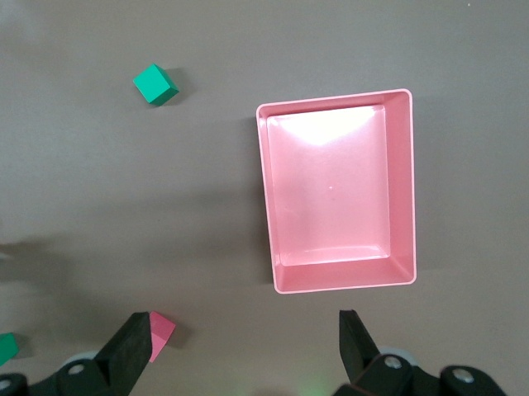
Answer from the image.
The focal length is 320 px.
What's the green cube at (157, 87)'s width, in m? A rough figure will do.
0.05 m
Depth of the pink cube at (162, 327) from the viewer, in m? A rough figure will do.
0.66 m
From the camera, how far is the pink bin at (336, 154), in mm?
604 mm
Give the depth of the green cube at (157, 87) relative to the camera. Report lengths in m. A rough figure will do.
0.55 m
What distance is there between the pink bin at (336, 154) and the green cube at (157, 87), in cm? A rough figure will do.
34 cm
